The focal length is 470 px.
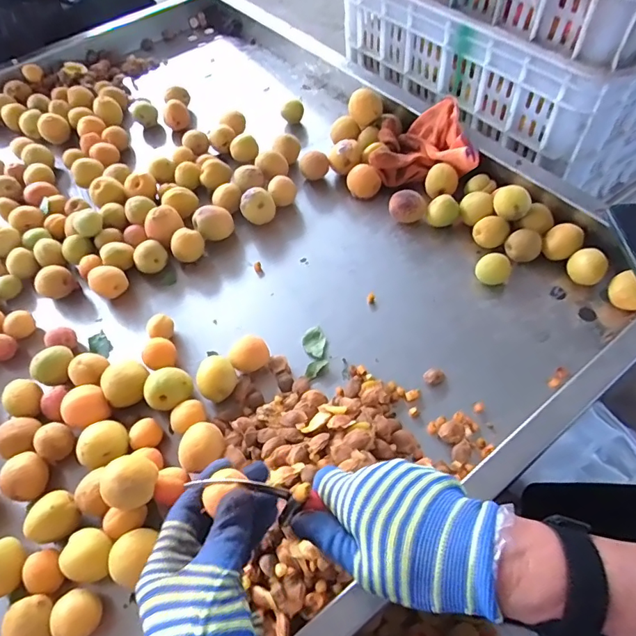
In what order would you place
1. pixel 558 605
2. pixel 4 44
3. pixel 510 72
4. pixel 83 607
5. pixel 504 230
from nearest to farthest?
1. pixel 558 605
2. pixel 83 607
3. pixel 504 230
4. pixel 510 72
5. pixel 4 44

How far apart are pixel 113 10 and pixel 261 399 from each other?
3.455ft

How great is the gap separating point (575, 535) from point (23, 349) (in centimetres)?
58.4

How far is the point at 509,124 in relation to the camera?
686mm

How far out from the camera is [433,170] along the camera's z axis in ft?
2.09

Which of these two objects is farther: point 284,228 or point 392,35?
point 392,35

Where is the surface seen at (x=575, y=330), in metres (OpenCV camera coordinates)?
(0.289, 0.014, 0.528)

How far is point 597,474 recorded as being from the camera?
2.276ft

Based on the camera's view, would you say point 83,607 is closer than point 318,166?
Yes

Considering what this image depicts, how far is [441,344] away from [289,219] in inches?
11.64

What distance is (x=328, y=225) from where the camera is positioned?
2.280ft

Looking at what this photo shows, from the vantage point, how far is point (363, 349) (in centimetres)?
53.8

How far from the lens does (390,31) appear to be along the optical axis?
78.5cm

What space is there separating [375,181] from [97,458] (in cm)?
48.1

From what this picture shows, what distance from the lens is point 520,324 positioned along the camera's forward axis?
1.756ft

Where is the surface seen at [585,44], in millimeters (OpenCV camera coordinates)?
(315, -323, 556)

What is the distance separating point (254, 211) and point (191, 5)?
0.60 m

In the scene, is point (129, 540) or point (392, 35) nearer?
point (129, 540)

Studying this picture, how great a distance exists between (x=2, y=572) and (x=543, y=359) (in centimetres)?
54.6

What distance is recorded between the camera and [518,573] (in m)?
0.26

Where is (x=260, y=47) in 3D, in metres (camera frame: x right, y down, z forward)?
(-0.113, -0.533, 0.930)

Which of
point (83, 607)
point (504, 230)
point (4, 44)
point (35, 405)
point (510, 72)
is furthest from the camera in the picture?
point (4, 44)

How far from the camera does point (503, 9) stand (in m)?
0.61
